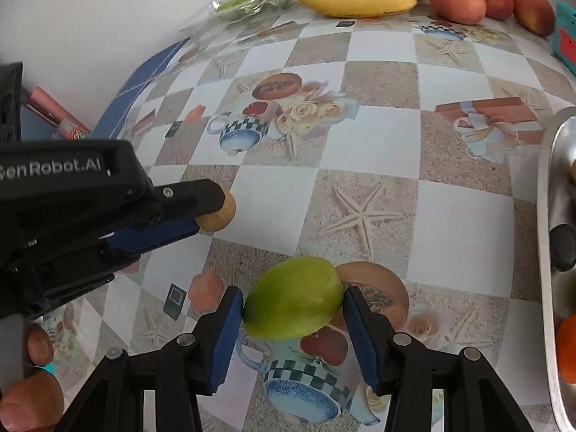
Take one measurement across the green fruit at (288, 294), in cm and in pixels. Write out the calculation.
Real size ≈ 3.4 cm
Endpoints: (277, 264), (304, 336)
Apparent size = √((304 − 277)² + (336 − 264)²) = 77 px
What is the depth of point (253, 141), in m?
0.20
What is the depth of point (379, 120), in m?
0.16
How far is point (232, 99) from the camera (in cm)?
23.2
